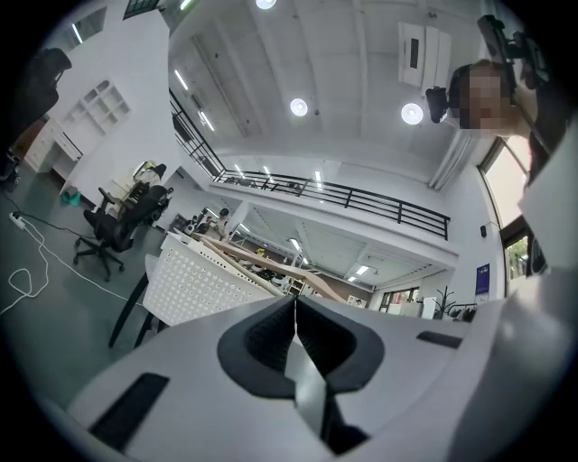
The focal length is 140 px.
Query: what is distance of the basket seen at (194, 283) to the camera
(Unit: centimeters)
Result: About 27 cm.
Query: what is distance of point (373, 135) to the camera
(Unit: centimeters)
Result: About 315 cm.
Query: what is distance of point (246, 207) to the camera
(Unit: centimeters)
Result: About 375 cm.
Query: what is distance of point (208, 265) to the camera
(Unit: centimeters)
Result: About 28 cm.
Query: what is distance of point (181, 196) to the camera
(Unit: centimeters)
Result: About 427 cm.
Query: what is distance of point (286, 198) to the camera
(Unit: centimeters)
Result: About 337 cm.
